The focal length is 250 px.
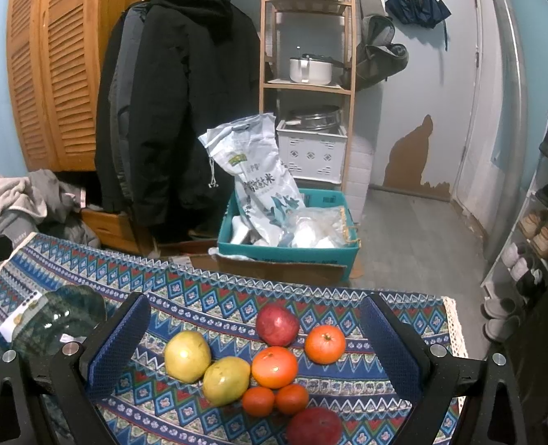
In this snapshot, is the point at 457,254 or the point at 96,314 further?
the point at 457,254

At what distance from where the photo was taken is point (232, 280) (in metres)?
0.466

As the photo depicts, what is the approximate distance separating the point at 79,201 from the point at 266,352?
108.9 centimetres

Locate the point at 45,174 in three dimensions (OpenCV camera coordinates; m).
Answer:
(-0.951, -0.207, 0.724)

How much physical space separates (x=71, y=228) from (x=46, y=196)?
0.221m

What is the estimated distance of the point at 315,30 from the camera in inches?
31.20

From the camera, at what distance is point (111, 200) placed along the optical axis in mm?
722

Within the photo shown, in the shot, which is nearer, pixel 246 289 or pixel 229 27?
pixel 246 289

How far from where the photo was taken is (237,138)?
24.35 inches

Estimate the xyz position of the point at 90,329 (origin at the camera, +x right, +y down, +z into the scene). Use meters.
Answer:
(-0.341, 0.202, 0.352)

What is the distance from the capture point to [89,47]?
506 mm

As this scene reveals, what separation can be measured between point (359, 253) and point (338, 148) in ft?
1.827

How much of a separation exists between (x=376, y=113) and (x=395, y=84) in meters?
0.536

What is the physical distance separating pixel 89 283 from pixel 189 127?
48.1 centimetres

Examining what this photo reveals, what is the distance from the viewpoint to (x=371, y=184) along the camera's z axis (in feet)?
5.362

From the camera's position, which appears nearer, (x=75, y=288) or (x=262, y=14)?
(x=75, y=288)

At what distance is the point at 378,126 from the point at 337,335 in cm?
95.4

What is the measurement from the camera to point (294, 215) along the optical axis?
639 mm

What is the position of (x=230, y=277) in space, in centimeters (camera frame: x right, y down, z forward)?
(-8.1, 10.5, 47.0)

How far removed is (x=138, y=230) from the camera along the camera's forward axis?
3.122 feet

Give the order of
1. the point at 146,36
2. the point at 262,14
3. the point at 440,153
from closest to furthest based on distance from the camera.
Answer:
the point at 146,36, the point at 262,14, the point at 440,153

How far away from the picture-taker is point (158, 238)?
3.191 feet

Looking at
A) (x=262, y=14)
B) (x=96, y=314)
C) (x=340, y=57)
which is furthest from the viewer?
(x=340, y=57)
